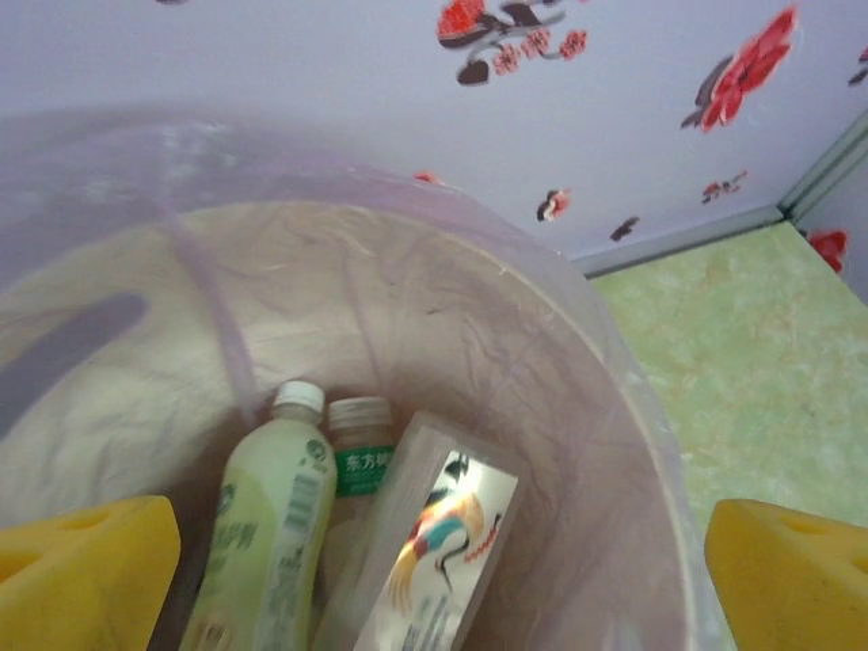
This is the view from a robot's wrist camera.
**In this photo, is the gripper on the left or the right side of the white cap seen at x=296, y=392?
(a) left
(b) right**
(b) right

**To get to the bottle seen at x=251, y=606, does the white cap seen at x=296, y=392 need to travel up or down in the frame?
(a) down
(b) up**
(a) down

**Does the bottle need to be pushed right or left to be horizontally centred in the photo?
(a) right
(b) left**
(a) right

